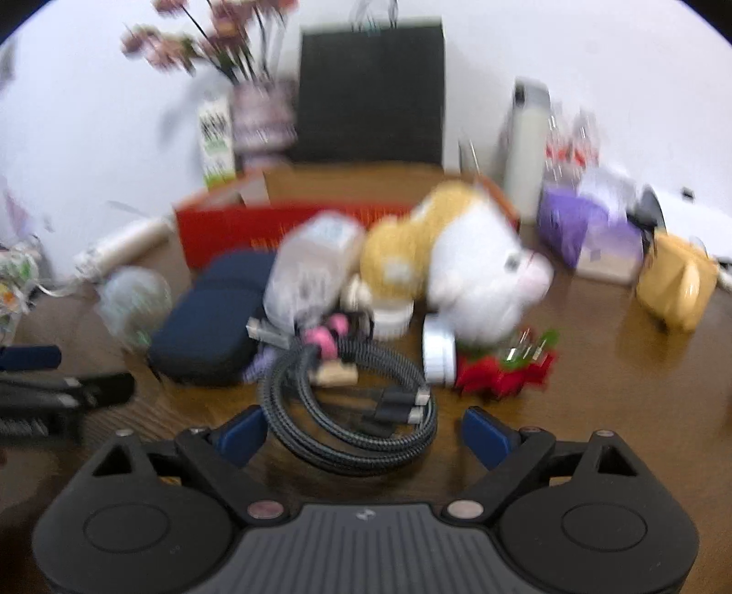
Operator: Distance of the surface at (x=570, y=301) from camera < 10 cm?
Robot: No.
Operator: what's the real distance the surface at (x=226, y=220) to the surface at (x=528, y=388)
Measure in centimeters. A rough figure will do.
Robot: About 30 cm.
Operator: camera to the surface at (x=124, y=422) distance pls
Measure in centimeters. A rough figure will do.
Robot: 16 cm or so.
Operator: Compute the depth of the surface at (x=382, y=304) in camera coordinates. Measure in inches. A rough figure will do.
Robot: I'd estimate 9 in.
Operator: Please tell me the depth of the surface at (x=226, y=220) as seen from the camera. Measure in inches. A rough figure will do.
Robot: Around 12 in.
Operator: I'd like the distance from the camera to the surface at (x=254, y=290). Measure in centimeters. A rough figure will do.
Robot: 23 cm.
